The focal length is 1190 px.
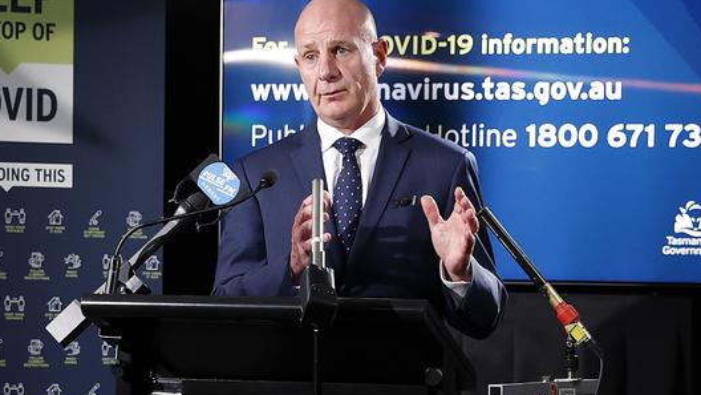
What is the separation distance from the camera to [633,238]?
4710mm

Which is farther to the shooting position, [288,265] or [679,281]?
[679,281]

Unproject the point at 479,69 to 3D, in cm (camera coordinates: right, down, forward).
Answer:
(52, -51, 478)

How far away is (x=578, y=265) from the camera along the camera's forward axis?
4718 mm

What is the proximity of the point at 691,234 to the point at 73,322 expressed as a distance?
3201 mm

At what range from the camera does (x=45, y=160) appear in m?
4.96

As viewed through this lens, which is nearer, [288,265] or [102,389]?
[288,265]

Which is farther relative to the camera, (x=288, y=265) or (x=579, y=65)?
(x=579, y=65)

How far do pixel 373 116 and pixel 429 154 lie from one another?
27 centimetres

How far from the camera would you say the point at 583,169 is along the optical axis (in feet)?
15.5

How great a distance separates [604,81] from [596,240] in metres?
0.63

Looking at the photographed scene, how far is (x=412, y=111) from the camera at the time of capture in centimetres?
477

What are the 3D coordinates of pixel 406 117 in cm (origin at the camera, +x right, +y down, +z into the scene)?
(22, -32, 476)

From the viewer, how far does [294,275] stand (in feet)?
9.12

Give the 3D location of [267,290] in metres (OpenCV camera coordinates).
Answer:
(-0.20, 0.23, 2.93)

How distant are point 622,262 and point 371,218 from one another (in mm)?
1576

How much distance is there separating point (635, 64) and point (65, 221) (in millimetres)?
2409

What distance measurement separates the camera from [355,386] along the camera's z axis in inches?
76.5

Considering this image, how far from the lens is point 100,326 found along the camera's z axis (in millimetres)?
1932

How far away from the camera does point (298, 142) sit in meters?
3.91

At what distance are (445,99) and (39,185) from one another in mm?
1722
